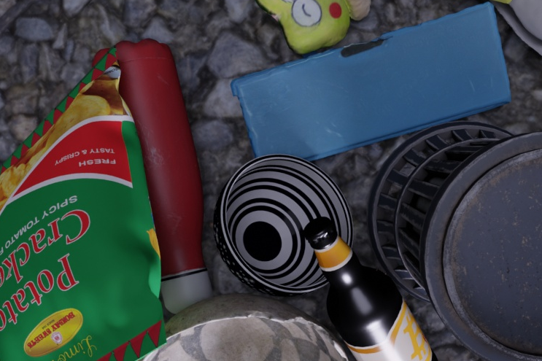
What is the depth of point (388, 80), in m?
0.571
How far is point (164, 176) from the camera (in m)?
0.554
